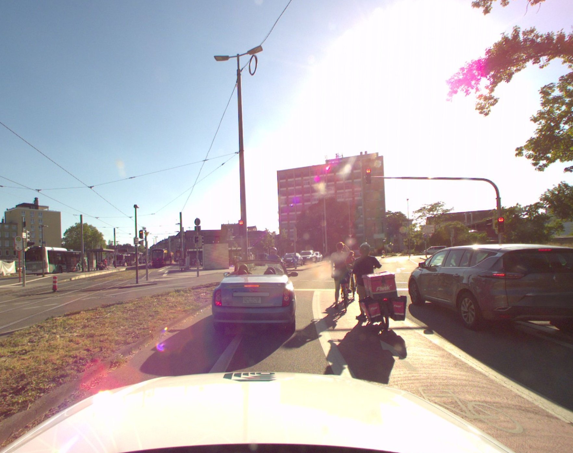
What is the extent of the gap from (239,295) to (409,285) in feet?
20.2

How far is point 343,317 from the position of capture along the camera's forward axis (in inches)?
295

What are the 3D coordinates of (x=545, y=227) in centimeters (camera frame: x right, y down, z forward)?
(5919, 67, 8290)

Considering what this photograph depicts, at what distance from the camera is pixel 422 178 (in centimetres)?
1828

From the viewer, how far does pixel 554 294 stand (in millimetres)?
5852

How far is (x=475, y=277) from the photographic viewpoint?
21.2ft

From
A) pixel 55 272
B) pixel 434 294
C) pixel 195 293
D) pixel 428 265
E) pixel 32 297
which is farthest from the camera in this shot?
pixel 55 272

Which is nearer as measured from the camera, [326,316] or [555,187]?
[326,316]

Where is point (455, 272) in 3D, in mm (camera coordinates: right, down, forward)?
(3472, 993, 7121)

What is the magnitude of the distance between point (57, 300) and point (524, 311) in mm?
14515

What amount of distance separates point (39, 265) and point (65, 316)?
30919 millimetres

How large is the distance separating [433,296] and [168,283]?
1495cm

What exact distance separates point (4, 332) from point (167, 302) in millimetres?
3835

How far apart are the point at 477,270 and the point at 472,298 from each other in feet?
1.79

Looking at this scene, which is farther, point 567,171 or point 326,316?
point 567,171

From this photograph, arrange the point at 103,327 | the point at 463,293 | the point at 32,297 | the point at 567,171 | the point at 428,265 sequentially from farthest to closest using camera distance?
the point at 567,171, the point at 32,297, the point at 428,265, the point at 463,293, the point at 103,327

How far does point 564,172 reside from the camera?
15.7 meters

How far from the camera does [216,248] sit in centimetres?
3397

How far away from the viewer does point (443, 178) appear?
60.4ft

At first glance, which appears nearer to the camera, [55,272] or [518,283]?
[518,283]

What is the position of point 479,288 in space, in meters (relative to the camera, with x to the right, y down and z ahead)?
(3.52, 1.17, 6.37)

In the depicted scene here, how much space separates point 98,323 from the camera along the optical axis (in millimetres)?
6092

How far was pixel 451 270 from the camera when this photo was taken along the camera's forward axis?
7.50m
